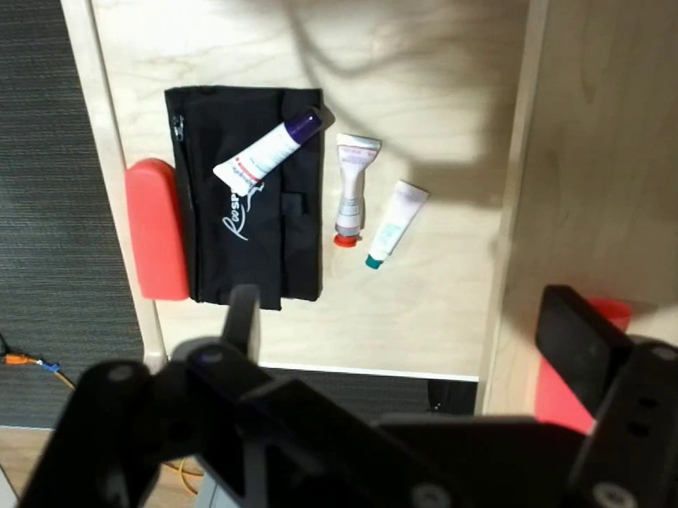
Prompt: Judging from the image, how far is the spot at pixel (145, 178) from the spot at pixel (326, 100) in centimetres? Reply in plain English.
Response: The spot at pixel (145, 178) and the spot at pixel (326, 100) are 13.9 cm apart.

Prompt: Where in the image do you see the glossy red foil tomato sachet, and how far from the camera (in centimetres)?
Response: No glossy red foil tomato sachet in view, so I can't say.

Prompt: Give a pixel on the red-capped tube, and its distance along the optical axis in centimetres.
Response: (354, 188), 35.8 cm

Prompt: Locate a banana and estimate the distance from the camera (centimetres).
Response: The camera can't see the banana from here.

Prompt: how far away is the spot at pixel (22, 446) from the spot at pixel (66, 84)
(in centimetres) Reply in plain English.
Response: The actual distance between the spot at pixel (66, 84) and the spot at pixel (22, 446) is close to 126.8 cm.

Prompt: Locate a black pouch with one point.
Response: (246, 262)

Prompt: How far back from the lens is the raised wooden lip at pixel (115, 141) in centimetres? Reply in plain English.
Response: Seen from the camera, the raised wooden lip at pixel (115, 141) lies at a depth of 36.5 cm.

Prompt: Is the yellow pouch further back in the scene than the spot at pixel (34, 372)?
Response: There isn't a yellow pouch in this view.

